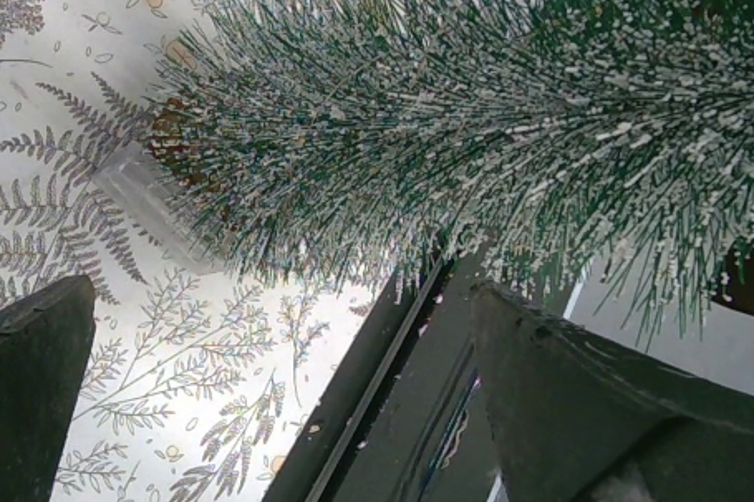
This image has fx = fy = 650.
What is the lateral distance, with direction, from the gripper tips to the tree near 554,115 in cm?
7.0 right
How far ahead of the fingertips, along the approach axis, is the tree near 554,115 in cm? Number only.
4.3
